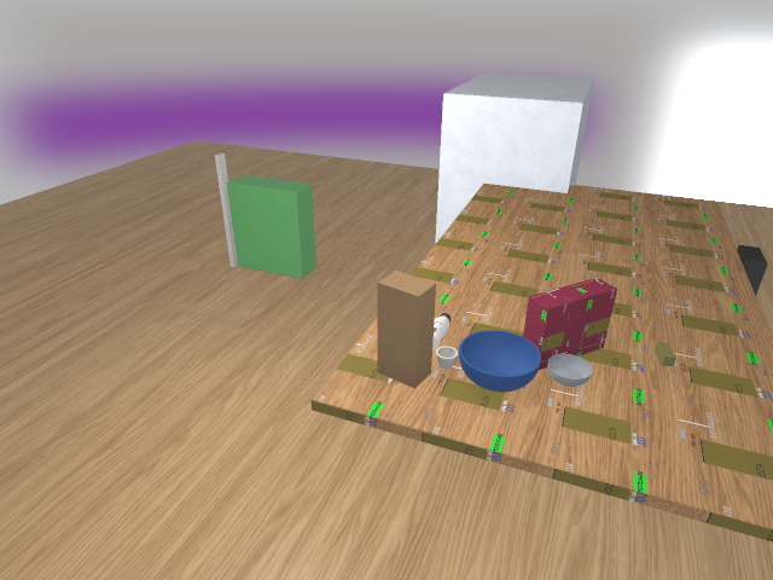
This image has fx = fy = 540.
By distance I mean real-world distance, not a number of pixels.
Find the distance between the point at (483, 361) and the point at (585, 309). 25 cm
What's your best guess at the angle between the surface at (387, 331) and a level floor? 90 deg
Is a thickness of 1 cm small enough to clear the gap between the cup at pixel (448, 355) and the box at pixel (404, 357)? yes
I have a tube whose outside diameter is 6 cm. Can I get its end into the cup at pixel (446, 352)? no
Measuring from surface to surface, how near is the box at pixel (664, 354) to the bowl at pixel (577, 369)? 19 cm
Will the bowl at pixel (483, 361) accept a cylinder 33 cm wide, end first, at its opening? no
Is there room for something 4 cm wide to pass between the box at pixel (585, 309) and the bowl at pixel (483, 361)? no
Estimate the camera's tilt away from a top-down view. 62 deg
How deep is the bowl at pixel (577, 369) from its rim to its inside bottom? 3 cm
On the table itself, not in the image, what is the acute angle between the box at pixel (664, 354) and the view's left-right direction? 84 deg
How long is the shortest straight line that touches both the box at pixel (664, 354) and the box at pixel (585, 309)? 12 cm
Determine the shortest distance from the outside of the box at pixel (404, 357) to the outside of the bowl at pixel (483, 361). 6 cm
